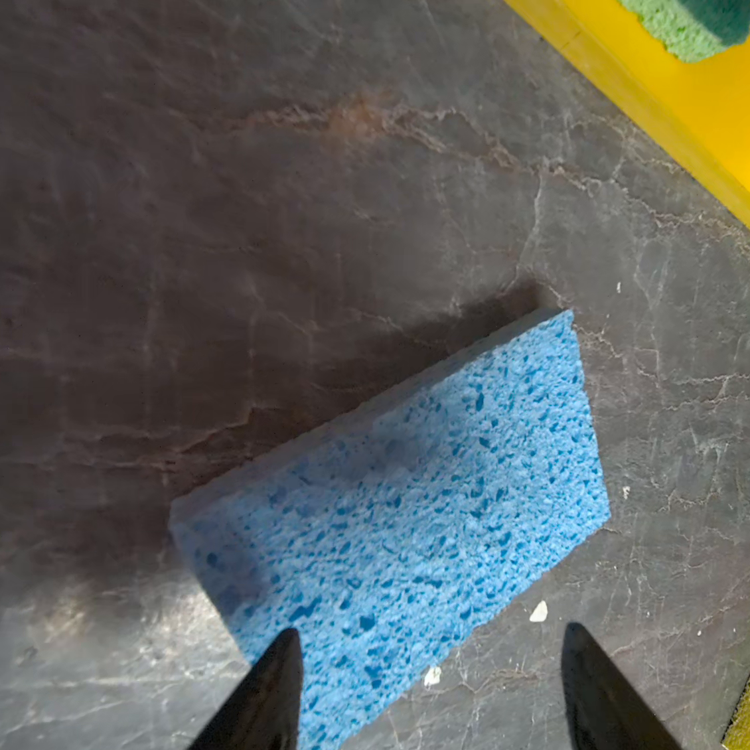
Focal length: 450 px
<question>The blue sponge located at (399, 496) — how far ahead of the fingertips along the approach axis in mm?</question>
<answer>34 mm</answer>
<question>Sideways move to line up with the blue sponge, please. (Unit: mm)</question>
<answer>7 mm left</answer>
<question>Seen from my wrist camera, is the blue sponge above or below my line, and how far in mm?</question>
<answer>12 mm up</answer>
